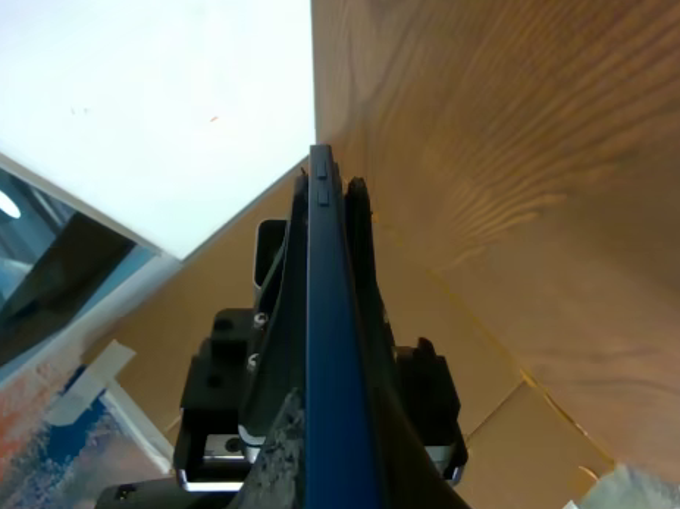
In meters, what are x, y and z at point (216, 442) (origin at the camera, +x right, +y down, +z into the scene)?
(-0.044, 0.067, 0.169)

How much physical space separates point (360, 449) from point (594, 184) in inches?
15.38

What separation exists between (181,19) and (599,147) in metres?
0.369

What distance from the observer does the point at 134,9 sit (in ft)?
1.247

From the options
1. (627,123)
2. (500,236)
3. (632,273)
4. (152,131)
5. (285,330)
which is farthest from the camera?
(500,236)

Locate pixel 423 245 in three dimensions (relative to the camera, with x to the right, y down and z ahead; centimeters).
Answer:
(14.8, -1.6, 85.3)

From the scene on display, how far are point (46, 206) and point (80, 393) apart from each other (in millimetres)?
428

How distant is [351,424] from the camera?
0.069m

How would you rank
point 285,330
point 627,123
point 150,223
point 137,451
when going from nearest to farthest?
point 285,330, point 627,123, point 150,223, point 137,451

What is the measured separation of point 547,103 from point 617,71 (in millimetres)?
70

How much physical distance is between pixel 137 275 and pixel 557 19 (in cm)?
81.9

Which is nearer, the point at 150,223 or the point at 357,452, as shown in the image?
the point at 357,452

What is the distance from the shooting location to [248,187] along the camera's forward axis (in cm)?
89.0

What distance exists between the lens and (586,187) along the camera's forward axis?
1.308 ft

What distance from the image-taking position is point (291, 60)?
622 millimetres

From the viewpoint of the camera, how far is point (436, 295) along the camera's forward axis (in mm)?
940

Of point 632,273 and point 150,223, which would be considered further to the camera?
point 150,223

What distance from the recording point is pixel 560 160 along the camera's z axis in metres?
0.401

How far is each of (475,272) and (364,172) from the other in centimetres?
25.3

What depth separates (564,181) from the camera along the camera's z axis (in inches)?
16.39

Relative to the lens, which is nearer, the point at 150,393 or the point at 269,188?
the point at 150,393

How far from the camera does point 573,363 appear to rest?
0.684 m

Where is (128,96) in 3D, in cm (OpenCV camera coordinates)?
(-21.0, -15.7, 46.3)
